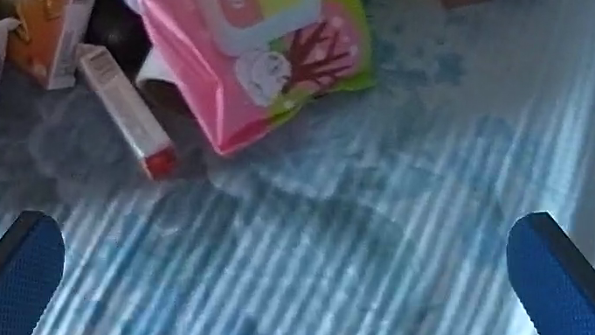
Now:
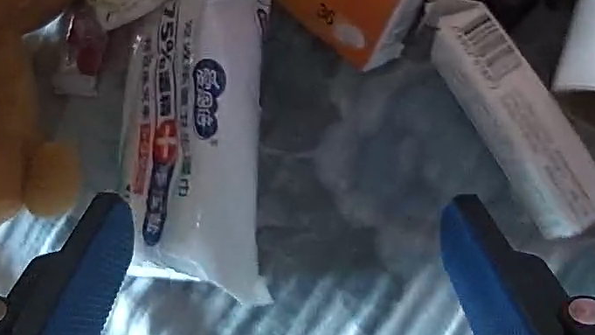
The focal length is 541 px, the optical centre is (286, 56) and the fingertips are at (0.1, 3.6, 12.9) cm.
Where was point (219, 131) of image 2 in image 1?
out of view
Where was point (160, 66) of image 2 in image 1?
out of view
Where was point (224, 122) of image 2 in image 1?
out of view
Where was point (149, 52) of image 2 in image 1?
out of view
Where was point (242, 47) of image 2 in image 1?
out of view
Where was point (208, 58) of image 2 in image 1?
out of view
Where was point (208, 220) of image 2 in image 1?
out of view
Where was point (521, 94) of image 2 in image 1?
[117, 88]
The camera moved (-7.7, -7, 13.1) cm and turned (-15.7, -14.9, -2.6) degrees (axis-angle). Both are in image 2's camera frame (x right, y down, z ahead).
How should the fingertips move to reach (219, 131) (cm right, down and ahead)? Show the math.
In image 1: out of view, so can't triangulate
Estimated depth ≈ 14.0 cm
Right of the camera = (x - centre x) · depth / focal length = (219 - 286) · 14.0 / 541 = -1.7 cm
Down from the camera = (y - centre y) · depth / focal length = (131 - 56) · 14.0 / 541 = 1.9 cm
From the fingertips = (right, down, depth) - fingertips = (-1.7, 1.9, 14.0) - (0.1, 3.6, 12.9) = (-1.8, -1.7, 1.1) cm
Would the fingertips close on that exact spot? maybe
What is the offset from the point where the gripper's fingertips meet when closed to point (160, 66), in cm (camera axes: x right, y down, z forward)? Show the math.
In image 1: out of view, so can't triangulate
Estimated depth ≈ 15.9 cm
Right of the camera = (x - centre x) · depth / focal length = (160 - 286) · 15.9 / 541 = -3.7 cm
Down from the camera = (y - centre y) · depth / focal length = (66 - 56) · 15.9 / 541 = 0.3 cm
From the fingertips = (right, down, depth) - fingertips = (-3.7, 0.3, 15.9) - (0.1, 3.6, 12.9) = (-3.8, -3.3, 3.0) cm
Would the fingertips close on that exact spot? no
